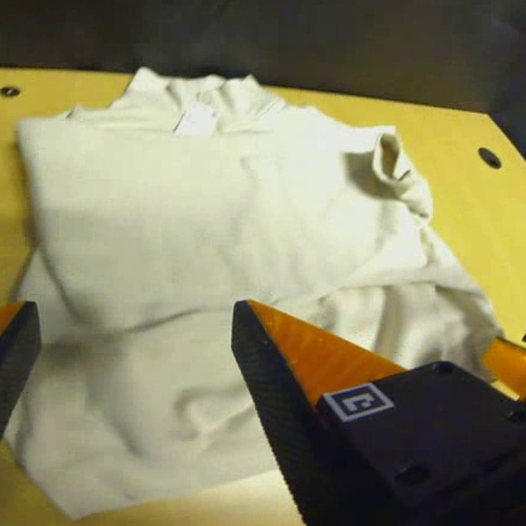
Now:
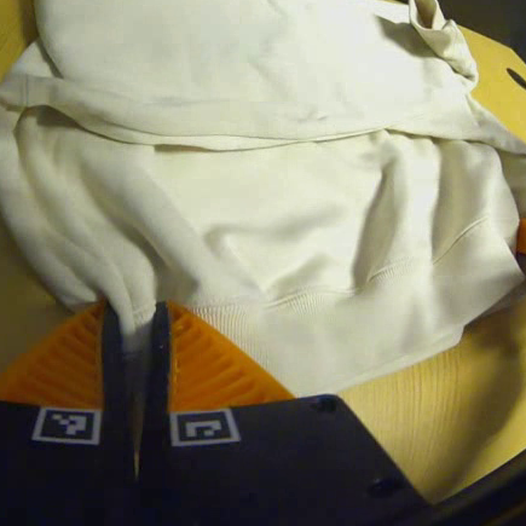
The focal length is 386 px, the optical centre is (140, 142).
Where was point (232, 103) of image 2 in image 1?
[206, 303]
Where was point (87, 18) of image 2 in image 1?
[81, 223]
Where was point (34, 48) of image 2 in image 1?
[38, 261]
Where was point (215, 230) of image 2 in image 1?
[193, 402]
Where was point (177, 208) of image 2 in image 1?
[166, 390]
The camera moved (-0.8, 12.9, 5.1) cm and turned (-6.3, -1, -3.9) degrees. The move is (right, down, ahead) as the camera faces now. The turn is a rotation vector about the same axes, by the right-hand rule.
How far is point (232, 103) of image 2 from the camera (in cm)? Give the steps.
Match in image 1: (206, 303)
Lens distortion: too large to triangulate
Depth ≈ 21.1 cm
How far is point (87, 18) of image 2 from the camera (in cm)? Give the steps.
Match in image 1: (81, 223)
Lens distortion: too large to triangulate
Depth ≈ 24.4 cm
